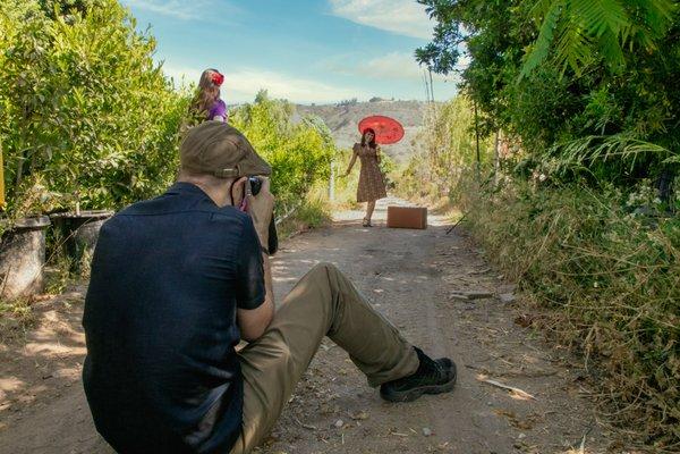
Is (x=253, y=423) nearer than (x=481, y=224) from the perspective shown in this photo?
Yes

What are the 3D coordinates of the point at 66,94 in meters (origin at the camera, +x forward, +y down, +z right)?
(4.85, -1.14, -2.37)

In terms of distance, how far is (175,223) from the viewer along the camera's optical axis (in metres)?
1.83

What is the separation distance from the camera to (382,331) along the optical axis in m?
2.76

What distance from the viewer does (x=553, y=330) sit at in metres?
3.85

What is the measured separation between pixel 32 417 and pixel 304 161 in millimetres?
8676

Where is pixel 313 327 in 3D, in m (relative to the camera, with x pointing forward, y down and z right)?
(2.46, 0.44, -0.12)

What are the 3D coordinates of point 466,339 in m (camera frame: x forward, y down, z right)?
(4.11, 0.83, 0.93)

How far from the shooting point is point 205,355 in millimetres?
1842

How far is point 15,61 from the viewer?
4.57 m

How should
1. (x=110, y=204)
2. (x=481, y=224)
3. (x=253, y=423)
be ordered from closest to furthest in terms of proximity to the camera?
(x=253, y=423) < (x=110, y=204) < (x=481, y=224)

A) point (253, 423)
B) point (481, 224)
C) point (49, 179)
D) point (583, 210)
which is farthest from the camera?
point (481, 224)

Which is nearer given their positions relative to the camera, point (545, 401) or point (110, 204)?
point (545, 401)

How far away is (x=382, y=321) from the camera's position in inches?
109

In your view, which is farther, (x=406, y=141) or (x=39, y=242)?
(x=406, y=141)

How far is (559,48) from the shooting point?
5.24 ft

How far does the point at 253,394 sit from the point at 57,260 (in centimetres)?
426

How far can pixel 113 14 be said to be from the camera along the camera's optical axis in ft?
18.6

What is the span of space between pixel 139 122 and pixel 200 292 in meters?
4.61

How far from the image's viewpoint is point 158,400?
1.79m

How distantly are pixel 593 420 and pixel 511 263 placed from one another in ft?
9.26

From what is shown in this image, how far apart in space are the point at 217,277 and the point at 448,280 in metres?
4.43

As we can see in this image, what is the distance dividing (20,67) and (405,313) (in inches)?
149
